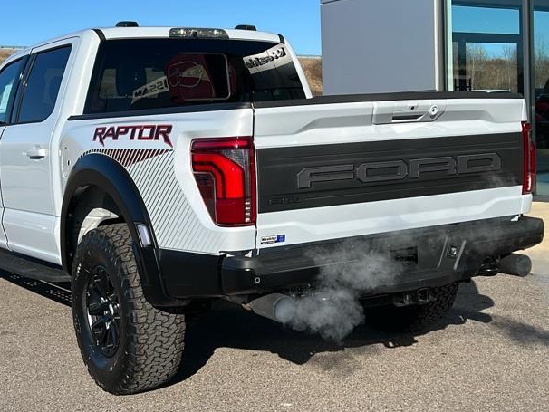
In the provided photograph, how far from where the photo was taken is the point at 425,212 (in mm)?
4199

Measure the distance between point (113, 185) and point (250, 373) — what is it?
55.4 inches

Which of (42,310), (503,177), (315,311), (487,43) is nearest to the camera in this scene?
(315,311)

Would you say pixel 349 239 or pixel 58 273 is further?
pixel 58 273

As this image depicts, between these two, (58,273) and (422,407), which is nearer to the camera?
(422,407)

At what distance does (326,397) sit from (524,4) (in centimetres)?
845

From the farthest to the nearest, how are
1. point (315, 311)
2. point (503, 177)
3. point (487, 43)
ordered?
point (487, 43), point (503, 177), point (315, 311)

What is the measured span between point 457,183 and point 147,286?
1.70m

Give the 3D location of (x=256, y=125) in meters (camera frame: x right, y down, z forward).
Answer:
(-0.08, -0.36, 3.58)

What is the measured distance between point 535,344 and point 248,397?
193 centimetres

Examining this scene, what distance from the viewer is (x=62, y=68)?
17.7 feet

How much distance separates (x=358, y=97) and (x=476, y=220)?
1.07 m

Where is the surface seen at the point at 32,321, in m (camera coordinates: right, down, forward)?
(-1.77, 0.84, 6.00)

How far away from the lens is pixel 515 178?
4.61m

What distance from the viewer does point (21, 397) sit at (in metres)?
4.44

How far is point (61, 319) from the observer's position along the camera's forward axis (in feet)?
19.9

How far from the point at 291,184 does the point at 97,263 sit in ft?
4.19

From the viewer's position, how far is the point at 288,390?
4.46 m

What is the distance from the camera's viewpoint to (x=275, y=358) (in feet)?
16.5

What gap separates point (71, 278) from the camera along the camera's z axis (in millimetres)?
4876

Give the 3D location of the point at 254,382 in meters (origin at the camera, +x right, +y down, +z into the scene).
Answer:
(-0.11, 0.98, 4.60)

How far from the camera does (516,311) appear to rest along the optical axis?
5942mm

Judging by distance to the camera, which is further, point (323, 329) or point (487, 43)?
point (487, 43)
